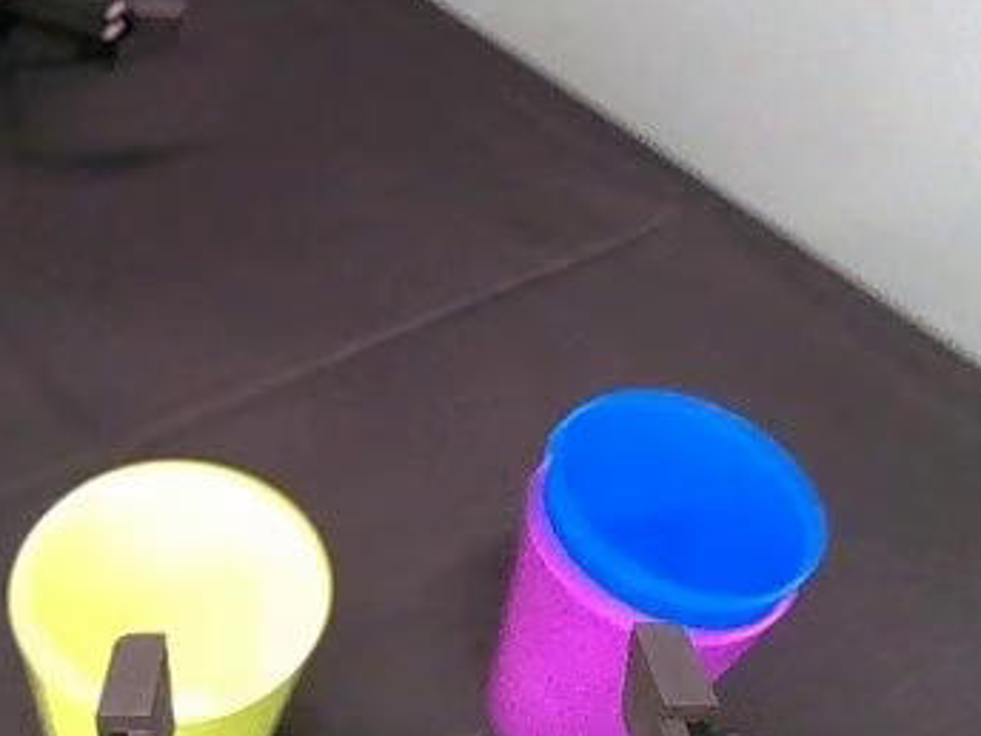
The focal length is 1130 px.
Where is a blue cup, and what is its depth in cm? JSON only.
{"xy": [685, 509], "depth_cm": 29.5}
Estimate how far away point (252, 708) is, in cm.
21.5
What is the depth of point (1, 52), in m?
0.553
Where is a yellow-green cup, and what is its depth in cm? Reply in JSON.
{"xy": [169, 606], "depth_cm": 26.5}
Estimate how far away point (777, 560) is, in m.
0.262
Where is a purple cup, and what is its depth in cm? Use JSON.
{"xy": [574, 668], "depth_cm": 26.4}
